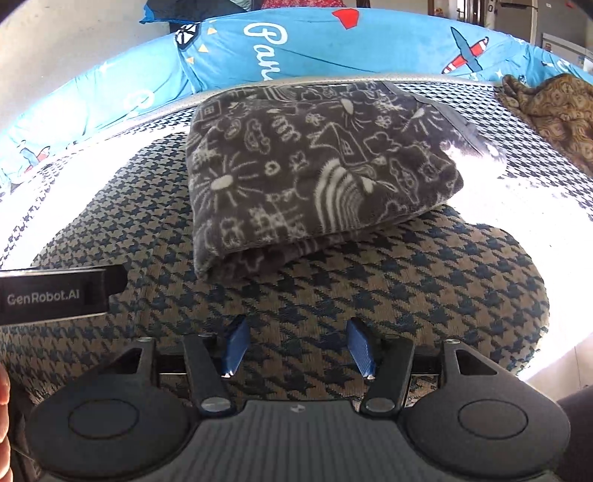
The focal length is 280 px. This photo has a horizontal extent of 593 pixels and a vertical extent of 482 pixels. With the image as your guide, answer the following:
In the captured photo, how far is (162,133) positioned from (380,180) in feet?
1.284

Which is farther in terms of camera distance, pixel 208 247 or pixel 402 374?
pixel 208 247

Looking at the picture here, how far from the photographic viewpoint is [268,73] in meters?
0.486

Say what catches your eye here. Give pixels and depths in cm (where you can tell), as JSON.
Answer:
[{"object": "crumpled brown patterned cloth", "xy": [557, 109]}, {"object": "garment", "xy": [314, 173], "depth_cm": 17.7}]

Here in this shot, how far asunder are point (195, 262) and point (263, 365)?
0.076 meters

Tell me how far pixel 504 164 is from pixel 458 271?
0.145 metres

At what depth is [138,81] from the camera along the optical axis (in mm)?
449

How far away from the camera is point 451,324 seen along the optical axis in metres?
0.158

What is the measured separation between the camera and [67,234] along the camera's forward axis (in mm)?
272

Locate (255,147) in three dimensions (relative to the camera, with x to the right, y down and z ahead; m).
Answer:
(-0.032, -0.072, 0.206)

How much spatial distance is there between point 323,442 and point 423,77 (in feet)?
2.112

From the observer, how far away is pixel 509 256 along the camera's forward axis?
0.591 feet

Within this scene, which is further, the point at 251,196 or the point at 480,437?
the point at 251,196

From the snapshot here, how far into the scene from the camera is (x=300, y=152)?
19.1 cm

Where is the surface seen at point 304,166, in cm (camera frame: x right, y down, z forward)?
(0.5, -5.0, 18.4)

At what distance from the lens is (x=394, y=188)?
17.6 centimetres

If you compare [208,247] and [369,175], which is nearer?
[208,247]

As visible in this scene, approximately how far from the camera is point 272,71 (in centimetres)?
48.3
